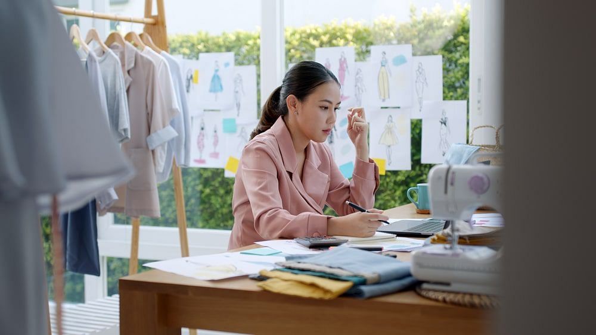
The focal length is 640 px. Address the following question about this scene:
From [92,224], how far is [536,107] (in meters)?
2.82

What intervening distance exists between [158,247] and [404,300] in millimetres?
3027

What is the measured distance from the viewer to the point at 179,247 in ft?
12.7

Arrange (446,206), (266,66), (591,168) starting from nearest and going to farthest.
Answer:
(591,168)
(446,206)
(266,66)

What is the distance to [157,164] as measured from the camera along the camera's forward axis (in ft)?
10.5

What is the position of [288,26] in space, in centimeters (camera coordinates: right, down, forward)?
(-5, -81, 366)

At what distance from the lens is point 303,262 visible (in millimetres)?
1274

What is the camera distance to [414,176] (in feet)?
11.5

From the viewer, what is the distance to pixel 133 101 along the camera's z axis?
125 inches

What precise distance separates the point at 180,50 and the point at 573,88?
3535 mm

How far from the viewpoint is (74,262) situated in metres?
3.10

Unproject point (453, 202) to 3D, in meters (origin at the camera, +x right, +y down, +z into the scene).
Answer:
(0.28, 0.06, 1.16)

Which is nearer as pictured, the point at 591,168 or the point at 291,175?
the point at 591,168

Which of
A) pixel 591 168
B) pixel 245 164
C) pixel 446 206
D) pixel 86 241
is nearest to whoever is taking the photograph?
pixel 591 168

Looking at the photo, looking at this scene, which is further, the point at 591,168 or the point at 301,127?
the point at 301,127

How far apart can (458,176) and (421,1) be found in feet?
8.06

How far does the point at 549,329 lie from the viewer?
52 centimetres

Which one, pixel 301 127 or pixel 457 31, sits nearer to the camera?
pixel 301 127

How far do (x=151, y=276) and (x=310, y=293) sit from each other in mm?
356

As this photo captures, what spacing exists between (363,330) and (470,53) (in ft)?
8.21

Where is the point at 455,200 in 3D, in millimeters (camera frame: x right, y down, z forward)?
(286, 61, 1159)

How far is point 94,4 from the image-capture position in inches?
159

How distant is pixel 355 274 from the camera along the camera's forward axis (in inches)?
45.4
